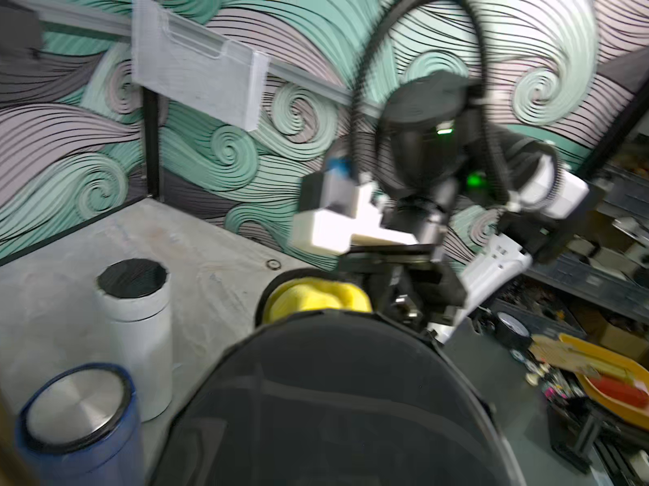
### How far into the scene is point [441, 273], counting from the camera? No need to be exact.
~8 in.

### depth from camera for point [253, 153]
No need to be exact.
~29 in.

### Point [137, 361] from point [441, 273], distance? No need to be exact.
~13 in.

